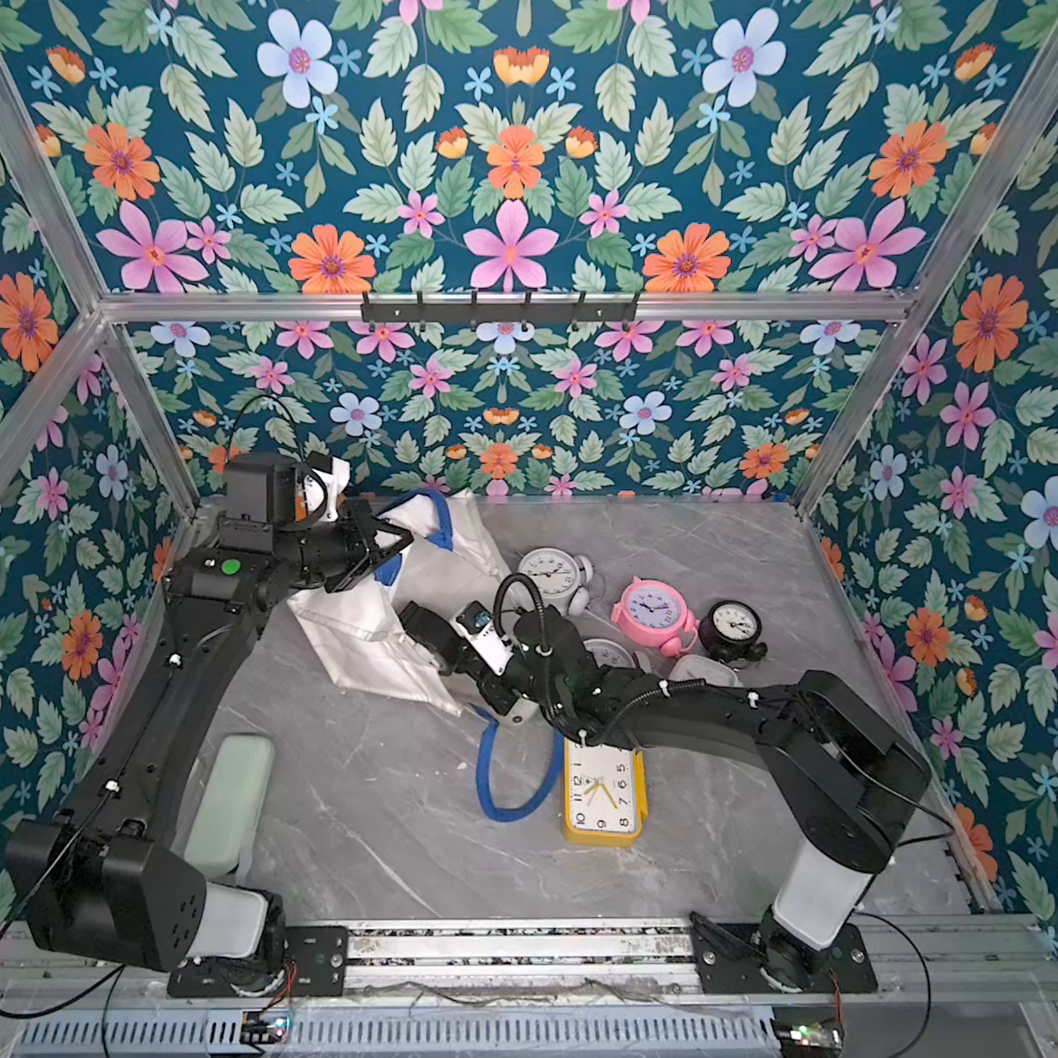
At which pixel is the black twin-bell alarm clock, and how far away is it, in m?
(726, 631), 1.007 m
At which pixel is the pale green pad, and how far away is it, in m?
(230, 808), 0.847 m
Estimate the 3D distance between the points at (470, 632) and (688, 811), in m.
0.40
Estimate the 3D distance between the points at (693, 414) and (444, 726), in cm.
68.1
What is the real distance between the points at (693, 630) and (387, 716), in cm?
50.6
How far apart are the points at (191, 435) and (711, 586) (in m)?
0.96
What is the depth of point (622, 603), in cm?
104.2
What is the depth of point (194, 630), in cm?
49.9
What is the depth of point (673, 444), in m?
1.18
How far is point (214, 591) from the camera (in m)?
0.52
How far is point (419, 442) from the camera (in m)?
1.17
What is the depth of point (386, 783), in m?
0.91
